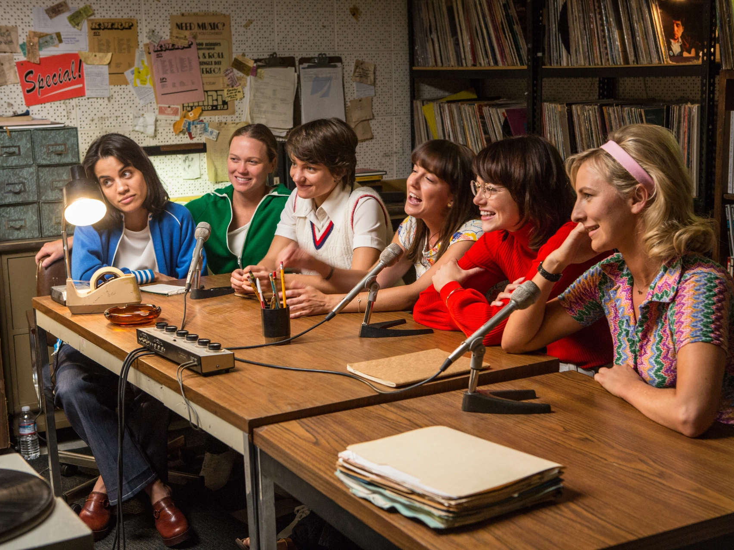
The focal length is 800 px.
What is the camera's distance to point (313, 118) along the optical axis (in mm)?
4172

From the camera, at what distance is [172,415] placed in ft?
9.44

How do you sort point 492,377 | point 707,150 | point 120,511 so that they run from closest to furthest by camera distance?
point 492,377 < point 120,511 < point 707,150

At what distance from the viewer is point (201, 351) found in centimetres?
171

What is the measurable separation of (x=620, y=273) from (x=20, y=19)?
113 inches

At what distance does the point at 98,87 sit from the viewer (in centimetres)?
362

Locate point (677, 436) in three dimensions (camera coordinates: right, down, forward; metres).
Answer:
(0.52, 0.27, 1.34)

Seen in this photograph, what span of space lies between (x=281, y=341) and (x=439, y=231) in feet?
2.39

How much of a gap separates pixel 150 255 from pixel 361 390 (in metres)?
1.47

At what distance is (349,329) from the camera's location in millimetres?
2089

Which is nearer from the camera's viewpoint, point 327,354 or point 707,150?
point 327,354

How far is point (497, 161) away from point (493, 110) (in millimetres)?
1867

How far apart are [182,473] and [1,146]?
145 cm

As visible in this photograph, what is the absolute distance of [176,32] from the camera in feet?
12.4

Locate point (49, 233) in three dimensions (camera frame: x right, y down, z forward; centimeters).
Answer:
(-128, -17, 327)

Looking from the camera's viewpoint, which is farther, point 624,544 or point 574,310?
point 574,310

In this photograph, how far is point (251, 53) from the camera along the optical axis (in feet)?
13.1

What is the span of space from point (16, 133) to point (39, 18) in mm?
638

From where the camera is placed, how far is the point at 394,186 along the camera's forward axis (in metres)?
4.34

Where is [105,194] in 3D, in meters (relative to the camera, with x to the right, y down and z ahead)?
(-0.88, -0.27, 2.72)

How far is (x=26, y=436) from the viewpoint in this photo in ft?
10.6

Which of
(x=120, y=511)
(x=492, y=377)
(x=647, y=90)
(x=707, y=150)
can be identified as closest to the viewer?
(x=492, y=377)

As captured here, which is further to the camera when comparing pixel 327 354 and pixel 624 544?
pixel 327 354
